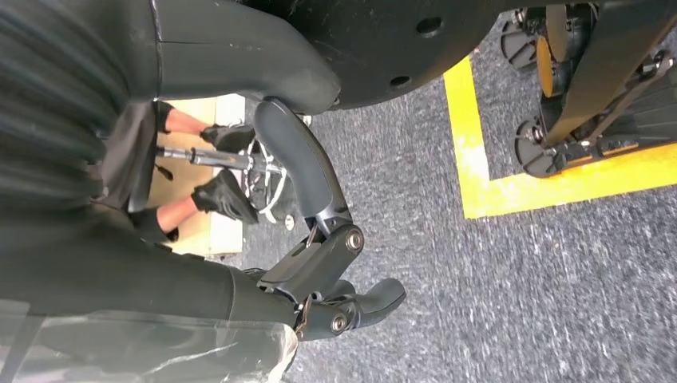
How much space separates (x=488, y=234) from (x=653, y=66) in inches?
14.48

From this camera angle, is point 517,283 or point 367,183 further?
point 367,183

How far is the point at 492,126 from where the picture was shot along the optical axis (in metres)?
0.625

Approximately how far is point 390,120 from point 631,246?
0.480m

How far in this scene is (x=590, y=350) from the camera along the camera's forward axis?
0.487 metres

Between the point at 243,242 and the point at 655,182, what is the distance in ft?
3.163

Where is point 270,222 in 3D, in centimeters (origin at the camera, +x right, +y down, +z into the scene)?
(-19.3, 8.9, 100.9)

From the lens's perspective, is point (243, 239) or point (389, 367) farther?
point (243, 239)

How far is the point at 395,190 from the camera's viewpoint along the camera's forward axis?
758 millimetres

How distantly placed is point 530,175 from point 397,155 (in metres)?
0.270

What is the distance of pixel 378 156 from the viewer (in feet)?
2.629

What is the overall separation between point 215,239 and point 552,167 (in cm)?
93.4

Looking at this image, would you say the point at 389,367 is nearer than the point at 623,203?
No

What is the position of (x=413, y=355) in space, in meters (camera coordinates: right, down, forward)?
(0.143, 0.317, 0.683)

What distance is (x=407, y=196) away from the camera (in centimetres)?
73.5

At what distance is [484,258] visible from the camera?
60.9 cm

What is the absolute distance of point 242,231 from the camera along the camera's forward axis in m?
1.104

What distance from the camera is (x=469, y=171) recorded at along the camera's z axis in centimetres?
64.6

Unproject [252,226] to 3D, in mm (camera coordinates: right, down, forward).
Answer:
(-256, 106, 1065)

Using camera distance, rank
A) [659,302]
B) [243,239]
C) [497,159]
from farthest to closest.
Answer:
1. [243,239]
2. [497,159]
3. [659,302]

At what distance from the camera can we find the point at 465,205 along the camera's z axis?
645 mm

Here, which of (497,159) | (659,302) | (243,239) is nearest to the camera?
(659,302)

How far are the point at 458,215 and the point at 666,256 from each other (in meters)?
0.285
